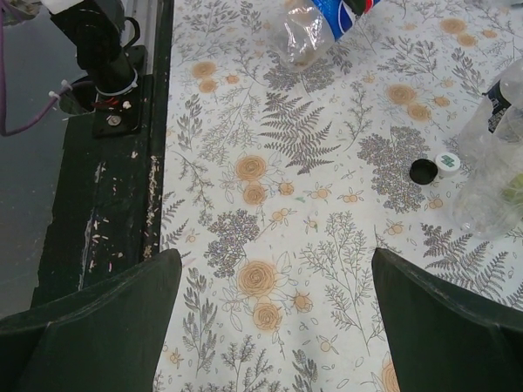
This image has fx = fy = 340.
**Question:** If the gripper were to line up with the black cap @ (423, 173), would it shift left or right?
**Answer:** Easy: right.

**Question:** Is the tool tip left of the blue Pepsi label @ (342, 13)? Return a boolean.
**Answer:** true

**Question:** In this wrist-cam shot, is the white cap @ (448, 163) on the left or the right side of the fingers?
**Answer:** The white cap @ (448, 163)? right.

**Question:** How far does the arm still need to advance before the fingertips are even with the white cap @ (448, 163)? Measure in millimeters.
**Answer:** 223 mm from the fingertips.

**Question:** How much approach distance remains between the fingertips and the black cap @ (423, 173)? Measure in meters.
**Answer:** Close to 0.217 m.

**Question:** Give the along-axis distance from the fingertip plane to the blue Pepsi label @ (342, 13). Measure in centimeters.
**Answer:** Around 36.5 cm to go.

